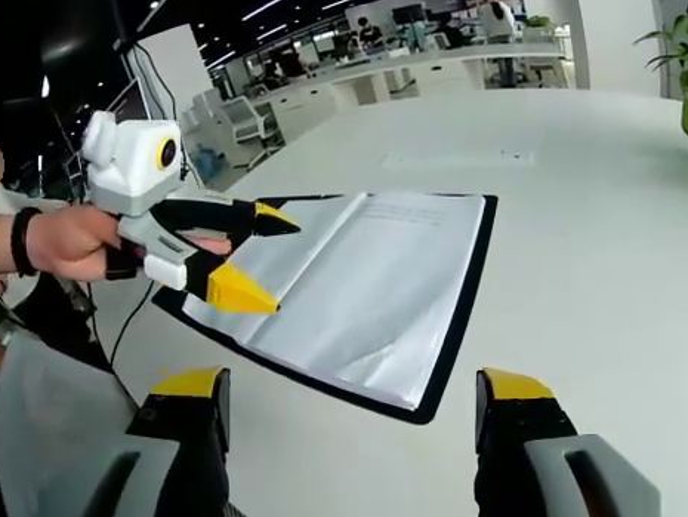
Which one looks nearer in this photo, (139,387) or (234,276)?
(234,276)

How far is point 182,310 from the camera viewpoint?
1.347ft

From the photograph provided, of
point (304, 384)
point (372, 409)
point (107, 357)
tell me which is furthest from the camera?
point (107, 357)

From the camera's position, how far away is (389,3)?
426.1 centimetres

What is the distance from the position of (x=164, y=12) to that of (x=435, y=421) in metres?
5.16

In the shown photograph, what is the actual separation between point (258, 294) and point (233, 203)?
0.365 feet

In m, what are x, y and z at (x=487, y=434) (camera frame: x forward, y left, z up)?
(0.068, -0.038, -0.048)

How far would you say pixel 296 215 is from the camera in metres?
0.52

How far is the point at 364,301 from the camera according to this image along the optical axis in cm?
30.6

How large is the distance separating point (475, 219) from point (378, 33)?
18.645ft

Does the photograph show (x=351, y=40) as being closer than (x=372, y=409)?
No

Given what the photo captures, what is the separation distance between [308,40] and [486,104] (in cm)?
525.9

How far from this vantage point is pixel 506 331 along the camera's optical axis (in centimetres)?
23.7

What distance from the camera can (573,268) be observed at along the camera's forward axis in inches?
9.97

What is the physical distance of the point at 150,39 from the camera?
9.990ft

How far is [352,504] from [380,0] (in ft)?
21.00

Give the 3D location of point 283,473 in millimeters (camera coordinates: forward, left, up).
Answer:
(198, 47, -168)

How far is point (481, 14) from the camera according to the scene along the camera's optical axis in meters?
3.05

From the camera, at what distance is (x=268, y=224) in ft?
0.92

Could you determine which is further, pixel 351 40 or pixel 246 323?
pixel 351 40

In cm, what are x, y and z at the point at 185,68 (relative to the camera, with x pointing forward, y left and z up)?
(358.2, 238.3, 277.9)

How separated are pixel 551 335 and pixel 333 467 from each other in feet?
0.66

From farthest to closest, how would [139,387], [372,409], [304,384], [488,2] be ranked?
[488,2], [139,387], [304,384], [372,409]
